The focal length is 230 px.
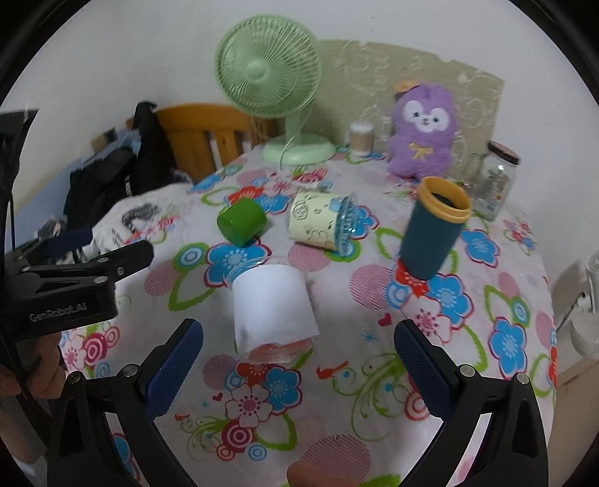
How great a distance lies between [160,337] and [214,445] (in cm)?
13.1

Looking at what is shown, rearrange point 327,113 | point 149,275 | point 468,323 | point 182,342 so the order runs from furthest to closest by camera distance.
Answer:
1. point 327,113
2. point 149,275
3. point 468,323
4. point 182,342

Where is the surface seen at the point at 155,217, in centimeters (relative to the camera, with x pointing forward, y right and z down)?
(36.5, -26.5, -7.1)

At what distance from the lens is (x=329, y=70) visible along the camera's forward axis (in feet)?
1.36

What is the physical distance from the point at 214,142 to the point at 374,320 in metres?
0.81

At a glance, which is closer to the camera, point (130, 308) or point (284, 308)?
point (284, 308)

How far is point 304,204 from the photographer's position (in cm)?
25.9

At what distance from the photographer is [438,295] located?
0.23m

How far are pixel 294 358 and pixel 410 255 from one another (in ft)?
0.56

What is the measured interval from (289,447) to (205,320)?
6.12 inches

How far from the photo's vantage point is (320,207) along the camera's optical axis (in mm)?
250

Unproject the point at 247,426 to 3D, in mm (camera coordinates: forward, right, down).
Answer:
(155, -43, 146)

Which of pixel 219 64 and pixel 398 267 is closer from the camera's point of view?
pixel 398 267

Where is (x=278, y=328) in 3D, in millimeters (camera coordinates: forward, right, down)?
(158, -14, 51)

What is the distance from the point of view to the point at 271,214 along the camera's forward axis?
34.9 centimetres

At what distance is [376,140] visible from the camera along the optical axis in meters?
0.49

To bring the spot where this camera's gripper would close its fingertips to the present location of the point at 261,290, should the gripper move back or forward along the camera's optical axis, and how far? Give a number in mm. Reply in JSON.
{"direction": "forward", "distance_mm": 46}

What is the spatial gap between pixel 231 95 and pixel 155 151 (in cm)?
58.6

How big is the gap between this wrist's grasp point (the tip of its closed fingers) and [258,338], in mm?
44

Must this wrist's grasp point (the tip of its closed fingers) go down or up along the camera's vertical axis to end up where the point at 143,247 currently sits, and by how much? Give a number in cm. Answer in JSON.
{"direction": "up", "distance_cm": 4.2}

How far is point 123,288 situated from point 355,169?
1.539ft

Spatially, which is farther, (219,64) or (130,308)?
(219,64)

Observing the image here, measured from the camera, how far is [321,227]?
0.817 ft

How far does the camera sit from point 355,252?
0.29 metres

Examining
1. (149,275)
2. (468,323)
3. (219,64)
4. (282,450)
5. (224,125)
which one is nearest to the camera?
(282,450)

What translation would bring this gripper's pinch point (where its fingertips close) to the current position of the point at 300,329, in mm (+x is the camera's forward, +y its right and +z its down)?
(34, 0, 17)

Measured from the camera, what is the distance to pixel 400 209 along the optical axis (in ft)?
1.14
